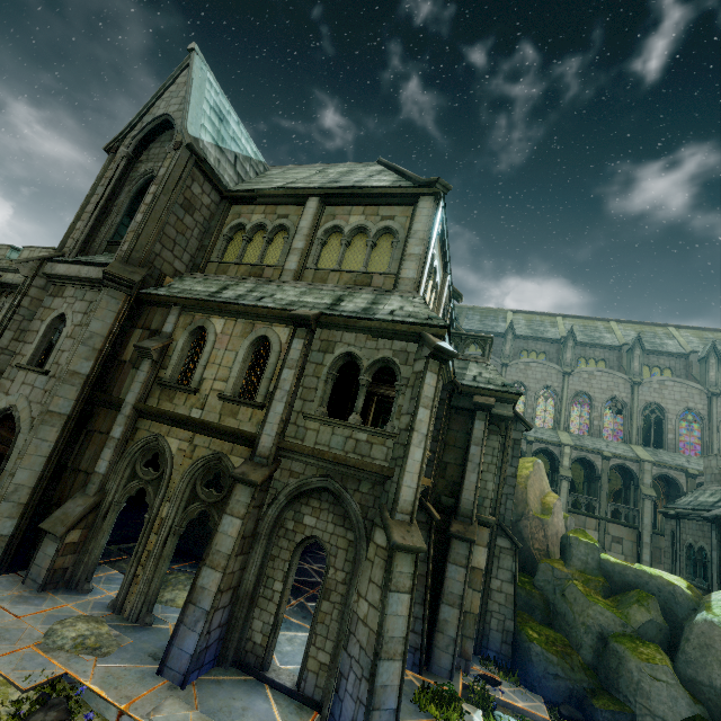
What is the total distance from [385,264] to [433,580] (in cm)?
2137

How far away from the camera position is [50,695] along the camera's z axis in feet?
20.0

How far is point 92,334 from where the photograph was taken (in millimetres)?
10773

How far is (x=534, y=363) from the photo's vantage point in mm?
38750

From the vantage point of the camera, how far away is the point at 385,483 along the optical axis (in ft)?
26.4

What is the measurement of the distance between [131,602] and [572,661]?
12.4 m

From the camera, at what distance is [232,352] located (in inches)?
416

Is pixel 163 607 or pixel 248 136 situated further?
pixel 248 136

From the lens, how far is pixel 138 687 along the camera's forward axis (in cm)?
666

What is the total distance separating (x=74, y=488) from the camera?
34.3ft

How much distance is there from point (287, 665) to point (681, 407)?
134 feet

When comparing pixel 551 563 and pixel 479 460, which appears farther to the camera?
pixel 551 563

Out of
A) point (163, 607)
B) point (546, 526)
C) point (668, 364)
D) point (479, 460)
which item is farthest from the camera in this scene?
point (668, 364)

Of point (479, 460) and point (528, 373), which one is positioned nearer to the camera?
point (479, 460)

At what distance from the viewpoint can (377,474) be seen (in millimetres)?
8062

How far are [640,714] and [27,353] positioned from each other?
2038cm

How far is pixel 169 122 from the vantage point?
14.4 m

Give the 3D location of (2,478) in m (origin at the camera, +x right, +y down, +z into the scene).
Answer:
(-10.04, 3.30, 10.12)

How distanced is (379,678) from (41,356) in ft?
43.6

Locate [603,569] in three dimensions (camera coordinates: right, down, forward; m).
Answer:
(8.53, 7.35, 12.67)

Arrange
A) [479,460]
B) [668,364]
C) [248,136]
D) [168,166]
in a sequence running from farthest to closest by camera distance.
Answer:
[668,364], [248,136], [168,166], [479,460]

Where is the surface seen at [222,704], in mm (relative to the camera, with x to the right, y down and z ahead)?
(-2599, 6481, 6789)

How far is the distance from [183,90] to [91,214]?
20.2 feet
